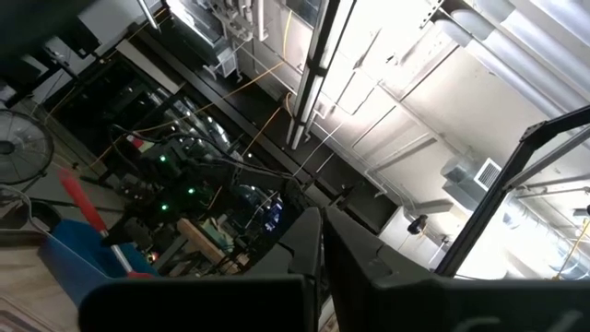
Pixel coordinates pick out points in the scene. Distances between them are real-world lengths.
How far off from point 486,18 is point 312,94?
160.7cm

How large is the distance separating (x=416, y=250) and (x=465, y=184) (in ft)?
7.679

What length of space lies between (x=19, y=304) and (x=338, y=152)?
522.5 cm

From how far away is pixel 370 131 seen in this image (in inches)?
170.26

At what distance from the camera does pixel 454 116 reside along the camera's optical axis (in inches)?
118.39

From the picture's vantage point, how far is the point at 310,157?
5429 millimetres

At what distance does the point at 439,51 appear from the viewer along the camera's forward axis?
2524mm

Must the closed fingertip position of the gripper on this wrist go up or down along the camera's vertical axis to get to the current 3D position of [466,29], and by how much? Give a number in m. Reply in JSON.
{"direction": "up", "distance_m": 0.823}

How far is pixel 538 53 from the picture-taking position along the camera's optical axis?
1.579 meters

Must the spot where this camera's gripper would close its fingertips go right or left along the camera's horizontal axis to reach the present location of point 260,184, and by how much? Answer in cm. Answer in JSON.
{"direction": "left", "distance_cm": 9.3}

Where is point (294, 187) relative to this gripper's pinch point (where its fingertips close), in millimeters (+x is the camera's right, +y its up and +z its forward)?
(-16, -26, 619)

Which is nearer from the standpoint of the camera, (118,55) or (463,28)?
(463,28)

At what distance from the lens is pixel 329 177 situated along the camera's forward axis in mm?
5441

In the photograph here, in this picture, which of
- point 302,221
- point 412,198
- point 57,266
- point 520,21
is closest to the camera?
point 302,221

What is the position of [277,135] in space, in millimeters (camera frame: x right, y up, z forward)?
(-340, 606, 5363)

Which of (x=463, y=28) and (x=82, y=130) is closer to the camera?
(x=463, y=28)

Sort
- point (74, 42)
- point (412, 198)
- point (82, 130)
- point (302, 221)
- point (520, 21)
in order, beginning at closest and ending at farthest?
1. point (302, 221)
2. point (520, 21)
3. point (74, 42)
4. point (82, 130)
5. point (412, 198)

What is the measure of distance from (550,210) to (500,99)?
63.34 inches

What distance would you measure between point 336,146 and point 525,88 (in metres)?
3.697

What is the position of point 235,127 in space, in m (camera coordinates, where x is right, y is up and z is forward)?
(-1.068, 0.717, 5.200)

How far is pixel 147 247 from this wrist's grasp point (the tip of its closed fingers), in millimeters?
517

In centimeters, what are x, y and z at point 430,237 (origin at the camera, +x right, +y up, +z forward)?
(231.9, -119.3, 517.6)

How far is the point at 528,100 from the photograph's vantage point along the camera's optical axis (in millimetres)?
1741

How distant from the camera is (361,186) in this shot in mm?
5503

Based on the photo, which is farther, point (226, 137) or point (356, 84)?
point (226, 137)

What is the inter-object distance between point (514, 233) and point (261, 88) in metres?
4.333

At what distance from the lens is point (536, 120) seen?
7.807 ft
